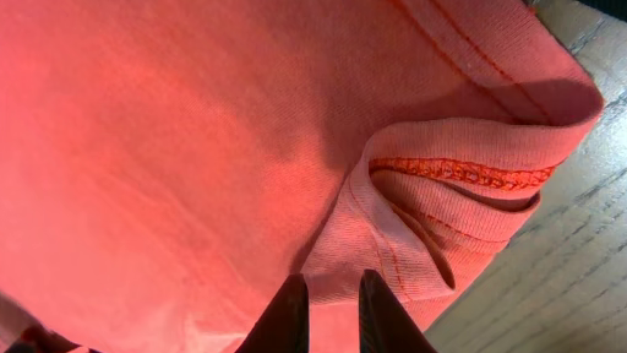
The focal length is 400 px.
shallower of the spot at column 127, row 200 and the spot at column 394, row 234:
the spot at column 394, row 234
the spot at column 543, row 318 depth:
13 cm
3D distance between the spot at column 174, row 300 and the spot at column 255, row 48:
16 cm
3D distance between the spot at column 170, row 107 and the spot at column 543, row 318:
15 cm
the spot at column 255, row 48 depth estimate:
12 cm
